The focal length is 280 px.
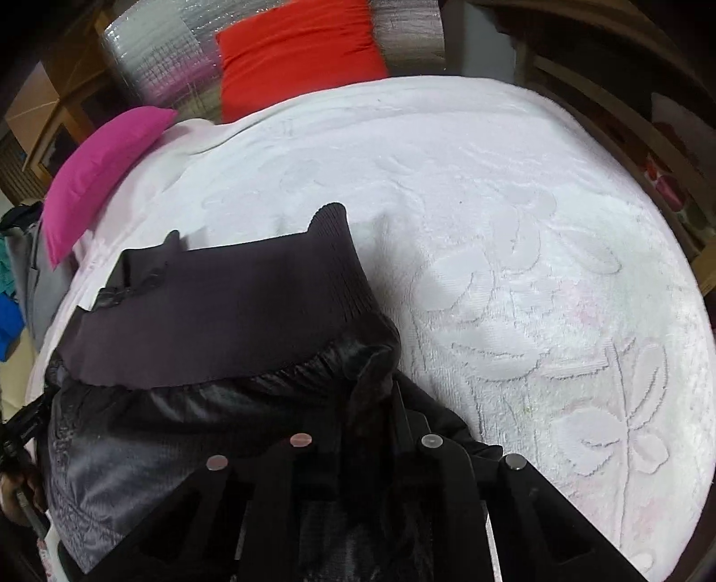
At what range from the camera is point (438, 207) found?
0.723 ft

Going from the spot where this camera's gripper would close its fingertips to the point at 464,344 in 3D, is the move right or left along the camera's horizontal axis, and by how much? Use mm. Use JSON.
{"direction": "right", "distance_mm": 64}

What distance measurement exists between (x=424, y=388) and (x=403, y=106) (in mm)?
420

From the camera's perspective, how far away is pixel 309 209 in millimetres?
253

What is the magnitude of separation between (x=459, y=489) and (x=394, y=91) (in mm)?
587

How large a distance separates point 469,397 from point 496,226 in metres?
0.14

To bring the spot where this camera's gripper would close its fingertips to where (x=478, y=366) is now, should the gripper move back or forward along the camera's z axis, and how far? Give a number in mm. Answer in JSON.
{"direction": "forward", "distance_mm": 29}

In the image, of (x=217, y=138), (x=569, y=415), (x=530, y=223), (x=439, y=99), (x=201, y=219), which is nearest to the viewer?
(x=569, y=415)

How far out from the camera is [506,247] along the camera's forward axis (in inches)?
7.47

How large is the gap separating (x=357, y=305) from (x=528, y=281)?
0.416 ft

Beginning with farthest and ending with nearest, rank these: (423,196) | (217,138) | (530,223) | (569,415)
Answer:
(217,138), (423,196), (530,223), (569,415)

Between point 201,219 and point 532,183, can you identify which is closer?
point 532,183

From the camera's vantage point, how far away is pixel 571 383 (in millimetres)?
136

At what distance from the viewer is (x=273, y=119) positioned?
42.4 centimetres

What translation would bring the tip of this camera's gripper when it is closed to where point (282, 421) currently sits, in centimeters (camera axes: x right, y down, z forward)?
(-4.5, 2.1, 0.6)

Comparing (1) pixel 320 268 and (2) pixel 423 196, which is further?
(2) pixel 423 196

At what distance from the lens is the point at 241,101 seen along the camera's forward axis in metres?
0.47

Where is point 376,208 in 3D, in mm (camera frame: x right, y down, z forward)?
(12, -96, 234)

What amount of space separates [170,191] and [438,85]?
563 millimetres

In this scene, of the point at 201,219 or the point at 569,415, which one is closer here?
the point at 569,415

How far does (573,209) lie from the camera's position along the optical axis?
0.634 ft

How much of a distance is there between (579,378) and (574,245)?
0.378 feet

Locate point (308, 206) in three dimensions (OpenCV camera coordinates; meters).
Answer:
(-0.054, -0.108, 0.255)

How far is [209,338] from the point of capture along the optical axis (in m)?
0.17

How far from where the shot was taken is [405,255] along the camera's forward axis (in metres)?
0.21

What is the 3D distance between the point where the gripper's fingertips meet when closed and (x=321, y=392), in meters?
0.03

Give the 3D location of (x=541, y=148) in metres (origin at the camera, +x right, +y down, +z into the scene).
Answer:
(0.221, -0.207, 0.241)
